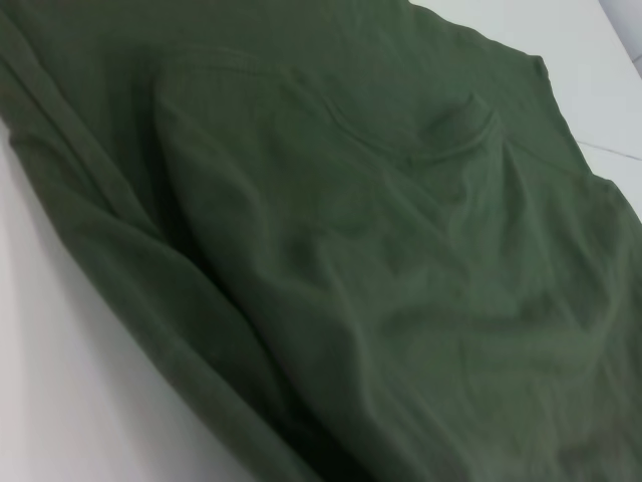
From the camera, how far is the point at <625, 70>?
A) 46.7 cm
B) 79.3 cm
B
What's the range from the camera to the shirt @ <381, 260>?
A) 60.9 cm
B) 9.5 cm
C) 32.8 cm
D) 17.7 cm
C
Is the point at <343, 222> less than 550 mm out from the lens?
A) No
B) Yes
B
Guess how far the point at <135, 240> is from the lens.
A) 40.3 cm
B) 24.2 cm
B
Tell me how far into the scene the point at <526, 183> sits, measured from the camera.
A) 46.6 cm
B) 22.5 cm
A
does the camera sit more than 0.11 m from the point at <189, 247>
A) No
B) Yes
B
